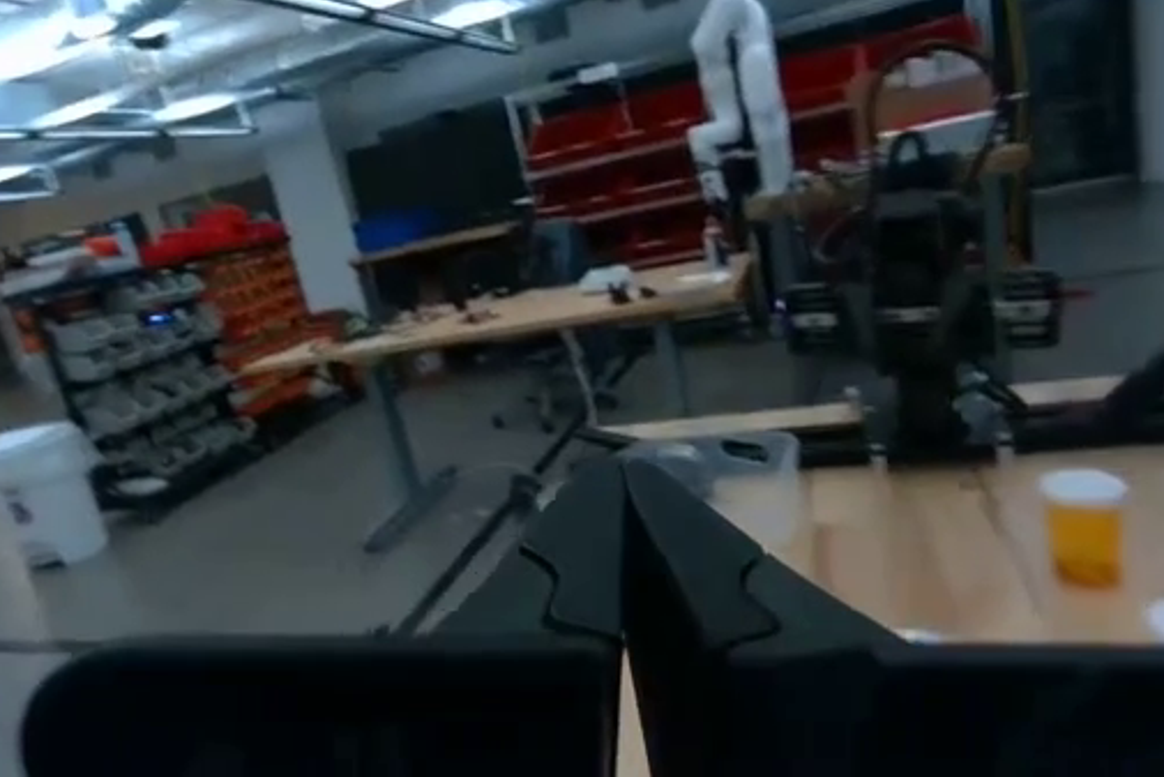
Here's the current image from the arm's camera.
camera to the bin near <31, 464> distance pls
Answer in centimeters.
346.8 centimeters.
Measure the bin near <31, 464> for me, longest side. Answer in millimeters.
698 millimeters.
